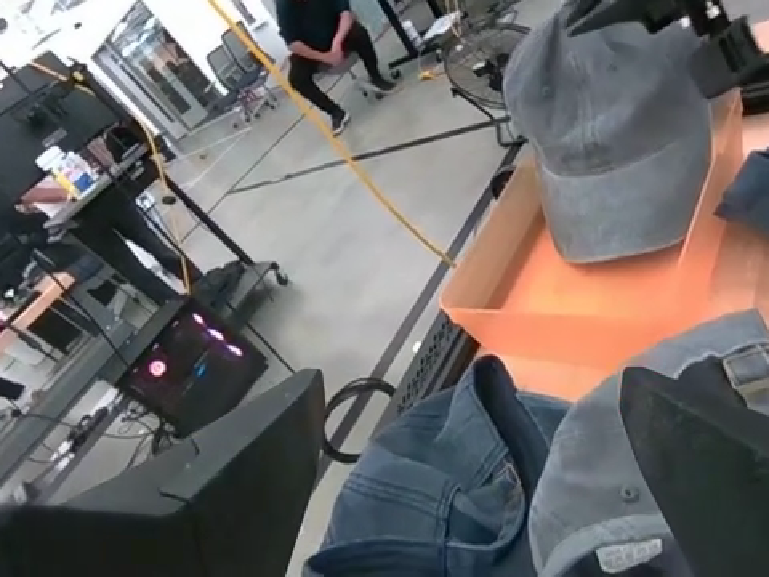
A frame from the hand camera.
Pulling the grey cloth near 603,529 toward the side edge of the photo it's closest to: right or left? Right.
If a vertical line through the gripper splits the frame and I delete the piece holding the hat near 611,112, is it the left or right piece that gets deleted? Right.
